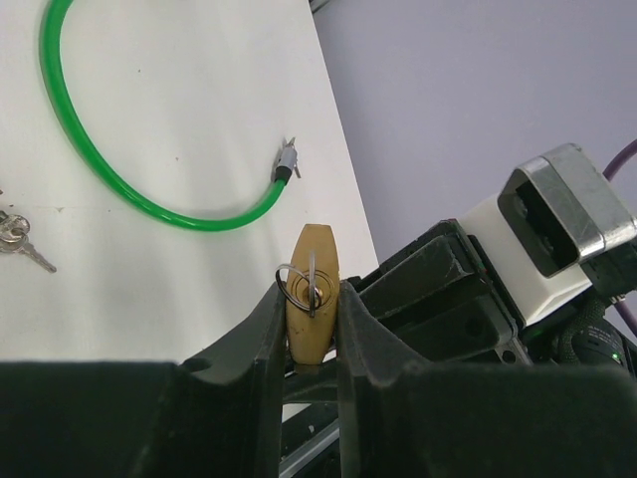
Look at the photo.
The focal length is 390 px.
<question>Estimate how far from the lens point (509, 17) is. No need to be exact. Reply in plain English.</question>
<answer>The camera is separated from point (509, 17) by 23 in.</answer>
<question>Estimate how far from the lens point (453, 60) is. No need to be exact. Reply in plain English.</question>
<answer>The camera is separated from point (453, 60) by 25 in.</answer>
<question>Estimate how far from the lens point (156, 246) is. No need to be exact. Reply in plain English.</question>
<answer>The camera is separated from point (156, 246) by 14 in.</answer>
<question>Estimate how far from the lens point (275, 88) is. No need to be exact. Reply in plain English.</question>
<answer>The camera is separated from point (275, 88) by 22 in.</answer>
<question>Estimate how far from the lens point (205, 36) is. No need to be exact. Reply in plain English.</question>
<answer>The camera is separated from point (205, 36) by 19 in.</answer>
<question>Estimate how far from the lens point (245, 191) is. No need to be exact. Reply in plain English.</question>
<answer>The camera is separated from point (245, 191) by 18 in.</answer>
